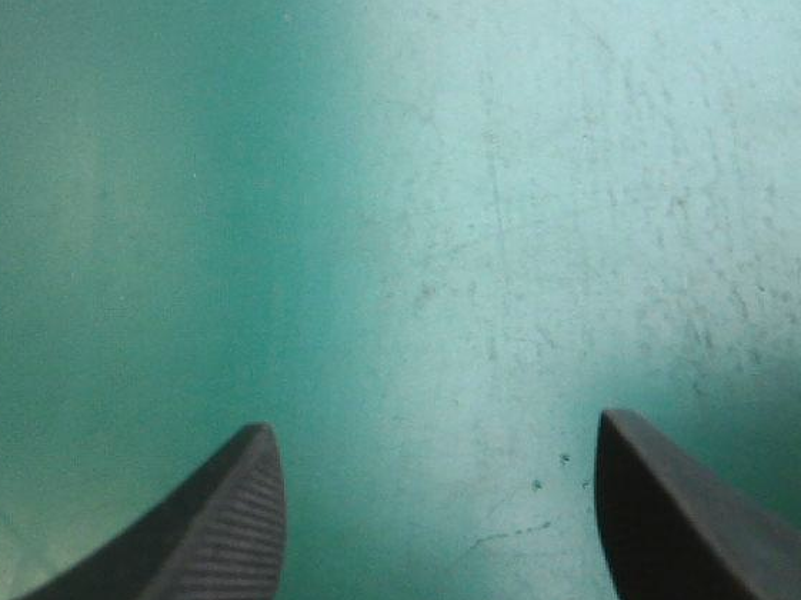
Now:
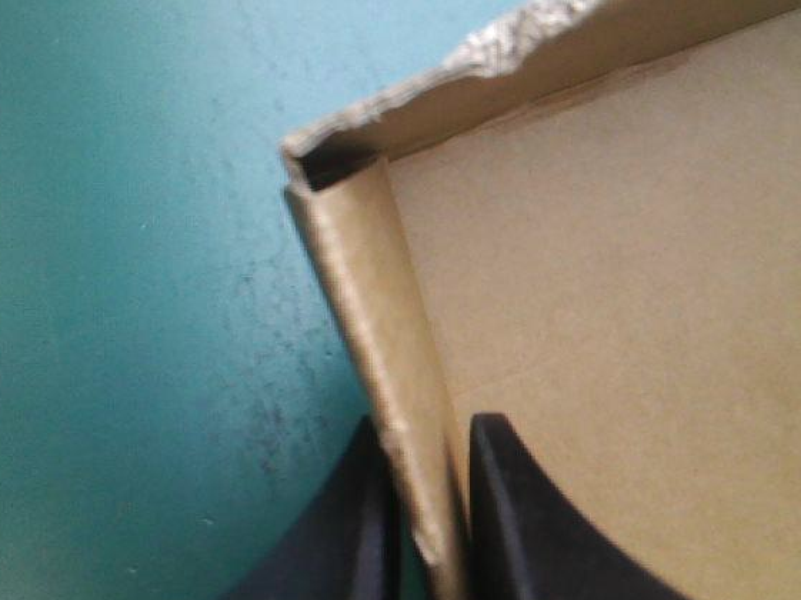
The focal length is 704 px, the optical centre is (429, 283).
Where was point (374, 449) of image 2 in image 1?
on the gripper
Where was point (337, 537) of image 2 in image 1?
on the gripper
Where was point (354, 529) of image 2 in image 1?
on the gripper
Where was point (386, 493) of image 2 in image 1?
on the gripper
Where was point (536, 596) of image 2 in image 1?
on the gripper
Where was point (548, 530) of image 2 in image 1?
on the gripper
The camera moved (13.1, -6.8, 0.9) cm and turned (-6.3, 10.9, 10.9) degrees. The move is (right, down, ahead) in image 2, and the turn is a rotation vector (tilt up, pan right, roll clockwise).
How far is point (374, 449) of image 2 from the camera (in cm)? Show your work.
Same point in image 1: it moves with the camera, so can't triangulate
Depth ≈ 10.3 cm
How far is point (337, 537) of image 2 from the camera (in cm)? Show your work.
Same point in image 1: it moves with the camera, so can't triangulate
Depth ≈ 8.1 cm
